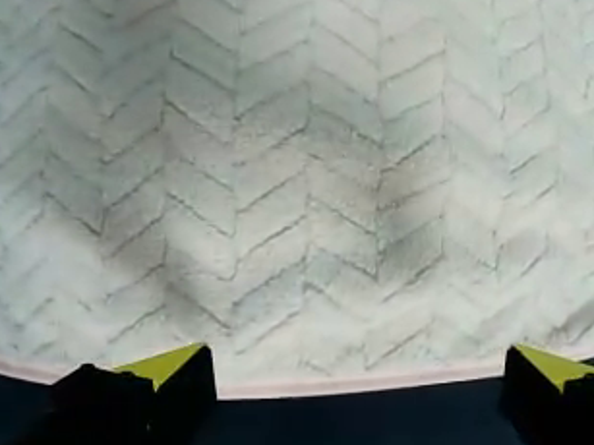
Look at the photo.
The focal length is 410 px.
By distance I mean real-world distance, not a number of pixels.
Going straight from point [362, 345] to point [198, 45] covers one hundred thirty-three millimetres.
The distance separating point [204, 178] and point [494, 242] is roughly one hundred eighteen millimetres.
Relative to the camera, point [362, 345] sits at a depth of one hundred fifty-four millimetres.
